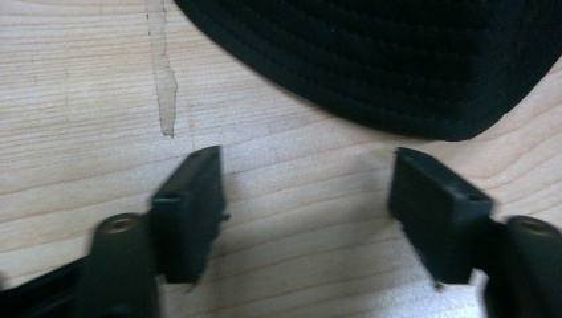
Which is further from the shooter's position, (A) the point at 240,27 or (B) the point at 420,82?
(A) the point at 240,27

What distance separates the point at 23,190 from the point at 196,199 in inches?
3.35

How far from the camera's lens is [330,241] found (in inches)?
4.01

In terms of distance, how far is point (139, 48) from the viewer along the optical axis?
0.418ft

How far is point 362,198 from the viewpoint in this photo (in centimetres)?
10.7

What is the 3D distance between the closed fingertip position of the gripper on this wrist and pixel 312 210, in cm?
1.4

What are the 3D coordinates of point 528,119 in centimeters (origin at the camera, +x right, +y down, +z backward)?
(10.1, -1.6, -11.6)

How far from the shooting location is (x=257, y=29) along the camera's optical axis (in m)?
0.120

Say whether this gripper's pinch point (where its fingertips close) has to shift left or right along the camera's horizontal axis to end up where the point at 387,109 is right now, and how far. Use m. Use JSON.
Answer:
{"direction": "right", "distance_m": 0.030}

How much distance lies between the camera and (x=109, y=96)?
0.120 metres

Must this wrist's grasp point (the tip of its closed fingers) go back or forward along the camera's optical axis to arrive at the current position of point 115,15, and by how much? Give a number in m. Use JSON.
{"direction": "forward", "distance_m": 0.020}

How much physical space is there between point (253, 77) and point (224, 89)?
0.013 metres

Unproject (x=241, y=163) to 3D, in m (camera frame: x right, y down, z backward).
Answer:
(-0.015, 0.002, -0.111)

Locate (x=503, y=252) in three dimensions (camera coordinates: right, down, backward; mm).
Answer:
(47, 20, -60)

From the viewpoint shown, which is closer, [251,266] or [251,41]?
[251,266]

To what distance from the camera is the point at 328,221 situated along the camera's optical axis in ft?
0.341

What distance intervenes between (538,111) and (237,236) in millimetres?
131

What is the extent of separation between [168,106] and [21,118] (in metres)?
0.060

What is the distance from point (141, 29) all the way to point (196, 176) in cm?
9.5

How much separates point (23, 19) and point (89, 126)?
0.069m

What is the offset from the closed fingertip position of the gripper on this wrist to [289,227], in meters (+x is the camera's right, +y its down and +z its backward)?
(-0.007, 0.017, 0.010)

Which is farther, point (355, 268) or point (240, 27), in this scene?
point (240, 27)

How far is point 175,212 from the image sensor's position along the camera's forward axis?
6.5cm

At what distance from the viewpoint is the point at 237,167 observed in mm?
110

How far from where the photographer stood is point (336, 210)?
0.345 ft
